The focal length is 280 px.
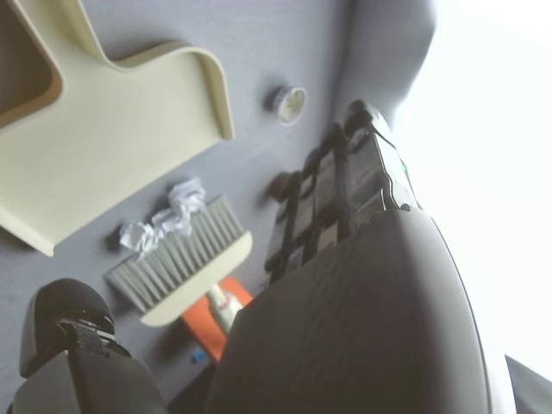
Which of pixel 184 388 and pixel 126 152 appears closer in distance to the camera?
pixel 126 152

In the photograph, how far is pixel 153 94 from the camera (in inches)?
7.97

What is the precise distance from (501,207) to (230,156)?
354mm

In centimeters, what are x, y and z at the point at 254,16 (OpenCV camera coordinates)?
(-3.3, -16.6, 23.0)

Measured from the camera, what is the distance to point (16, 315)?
0.723 ft

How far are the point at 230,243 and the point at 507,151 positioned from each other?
348 millimetres

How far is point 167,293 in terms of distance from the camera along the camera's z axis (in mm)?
317

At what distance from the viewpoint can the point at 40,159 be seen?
0.172 meters

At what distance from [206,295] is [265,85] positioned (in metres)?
0.254

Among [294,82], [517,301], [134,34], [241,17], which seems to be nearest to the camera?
[134,34]

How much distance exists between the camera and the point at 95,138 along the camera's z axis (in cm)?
19.0

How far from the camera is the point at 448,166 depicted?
1.266 ft

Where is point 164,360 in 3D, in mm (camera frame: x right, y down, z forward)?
(-213, 227, 460)

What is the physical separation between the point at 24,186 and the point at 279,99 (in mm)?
220

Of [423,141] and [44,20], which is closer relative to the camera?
[44,20]

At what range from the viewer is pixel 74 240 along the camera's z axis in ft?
0.731

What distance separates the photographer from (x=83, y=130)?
0.181 meters

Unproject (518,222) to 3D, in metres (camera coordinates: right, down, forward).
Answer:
(0.295, 0.002, 0.372)

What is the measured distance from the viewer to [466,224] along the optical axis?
425 mm

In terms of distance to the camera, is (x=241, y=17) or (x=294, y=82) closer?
(x=241, y=17)

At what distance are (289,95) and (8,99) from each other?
8.56 inches

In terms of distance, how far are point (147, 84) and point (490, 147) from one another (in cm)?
36.4

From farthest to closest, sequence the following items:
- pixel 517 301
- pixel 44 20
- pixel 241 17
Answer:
pixel 517 301, pixel 241 17, pixel 44 20
